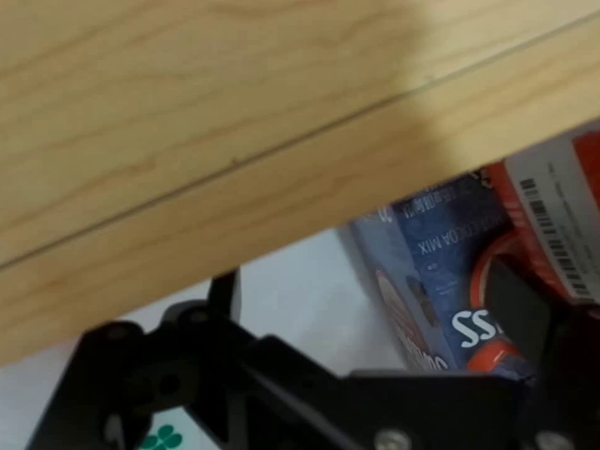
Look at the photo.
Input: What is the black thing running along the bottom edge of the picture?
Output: It is the robot's gripper, or the hand-held gripper the camera is mounted on.
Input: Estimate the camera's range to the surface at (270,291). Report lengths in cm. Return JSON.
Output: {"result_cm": 36.1}
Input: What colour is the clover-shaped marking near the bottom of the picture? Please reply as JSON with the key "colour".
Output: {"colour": "green"}
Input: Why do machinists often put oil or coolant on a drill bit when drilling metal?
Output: It reduces friction and heat, which helps the bit cut cleanly and stay sharp longer.
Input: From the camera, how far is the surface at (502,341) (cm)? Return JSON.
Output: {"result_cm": 21.2}
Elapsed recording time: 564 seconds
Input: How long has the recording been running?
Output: The recording has been running for 564 seconds.
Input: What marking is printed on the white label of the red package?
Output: The white label has a barcode printed on it.
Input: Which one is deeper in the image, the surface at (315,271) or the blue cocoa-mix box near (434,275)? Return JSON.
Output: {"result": "surface at (315,271)"}
